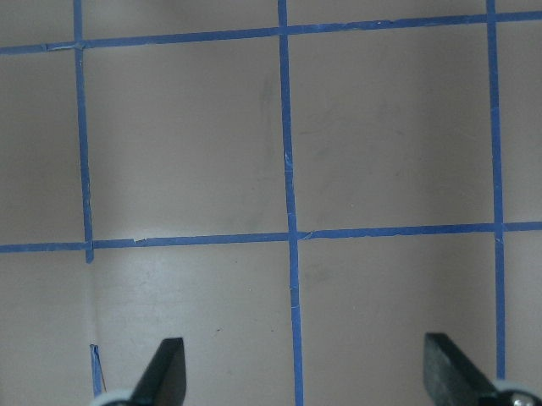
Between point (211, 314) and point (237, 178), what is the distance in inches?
6.57

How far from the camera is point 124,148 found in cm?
46.6

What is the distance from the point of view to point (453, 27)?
0.446 meters

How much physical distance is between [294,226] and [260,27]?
0.235 metres

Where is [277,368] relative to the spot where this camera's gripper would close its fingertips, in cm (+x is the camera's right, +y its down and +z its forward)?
(-0.9, 14.2, 31.0)

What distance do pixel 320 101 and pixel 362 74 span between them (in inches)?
2.24

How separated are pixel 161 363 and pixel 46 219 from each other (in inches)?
16.76

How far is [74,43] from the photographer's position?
18.27 inches

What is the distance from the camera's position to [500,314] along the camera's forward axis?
0.456 meters

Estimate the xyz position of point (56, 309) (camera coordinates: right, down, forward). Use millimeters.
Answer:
(-268, 133, 477)

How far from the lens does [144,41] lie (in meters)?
0.461

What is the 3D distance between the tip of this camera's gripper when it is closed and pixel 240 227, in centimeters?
31.1

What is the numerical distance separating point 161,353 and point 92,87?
1.385 ft

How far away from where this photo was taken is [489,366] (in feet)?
1.508

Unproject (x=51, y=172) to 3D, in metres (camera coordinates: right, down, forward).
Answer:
(-0.271, -0.033, 0.470)

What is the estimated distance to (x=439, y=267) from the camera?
458 mm

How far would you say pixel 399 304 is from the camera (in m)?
0.461

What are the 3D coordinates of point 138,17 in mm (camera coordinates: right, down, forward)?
(-162, -216, 460)

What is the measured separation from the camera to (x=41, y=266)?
0.475 meters

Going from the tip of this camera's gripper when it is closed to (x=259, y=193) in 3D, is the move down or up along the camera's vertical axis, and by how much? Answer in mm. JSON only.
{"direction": "up", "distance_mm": 68}

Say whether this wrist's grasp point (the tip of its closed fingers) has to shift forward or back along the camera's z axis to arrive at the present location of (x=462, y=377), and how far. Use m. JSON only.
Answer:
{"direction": "back", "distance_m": 0.044}

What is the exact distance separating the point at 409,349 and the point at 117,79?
1.547 feet
